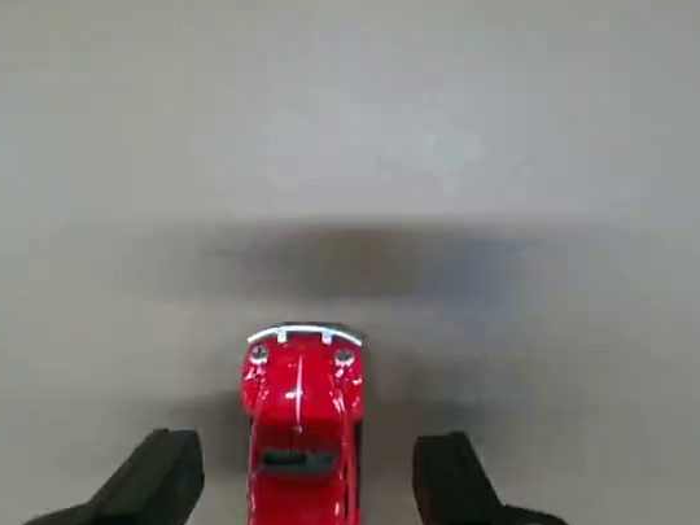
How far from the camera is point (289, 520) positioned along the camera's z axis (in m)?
0.16

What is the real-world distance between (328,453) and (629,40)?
0.562 ft

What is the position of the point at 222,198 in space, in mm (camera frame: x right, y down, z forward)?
(-47, -23, 185)

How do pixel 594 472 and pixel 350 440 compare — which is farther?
pixel 594 472

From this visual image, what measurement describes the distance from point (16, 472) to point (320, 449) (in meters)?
0.14

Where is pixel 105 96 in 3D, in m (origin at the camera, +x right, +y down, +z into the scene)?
(-0.089, -0.060, 0.183)

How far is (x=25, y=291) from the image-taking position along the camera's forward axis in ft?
0.63

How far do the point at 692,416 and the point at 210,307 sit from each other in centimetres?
18.6

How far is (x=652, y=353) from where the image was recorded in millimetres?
184

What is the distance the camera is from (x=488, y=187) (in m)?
0.18

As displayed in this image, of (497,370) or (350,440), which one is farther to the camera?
(497,370)

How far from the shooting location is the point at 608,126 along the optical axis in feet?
0.58

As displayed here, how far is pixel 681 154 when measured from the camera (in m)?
0.18

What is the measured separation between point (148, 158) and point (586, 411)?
189mm

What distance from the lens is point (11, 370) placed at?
0.642 ft

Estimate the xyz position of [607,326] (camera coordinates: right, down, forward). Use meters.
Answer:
(0.094, 0.023, 0.184)

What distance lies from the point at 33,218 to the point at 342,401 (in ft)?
0.45

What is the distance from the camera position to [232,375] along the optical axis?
0.19 metres

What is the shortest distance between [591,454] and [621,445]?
1.2 centimetres

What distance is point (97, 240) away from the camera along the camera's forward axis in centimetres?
18.9
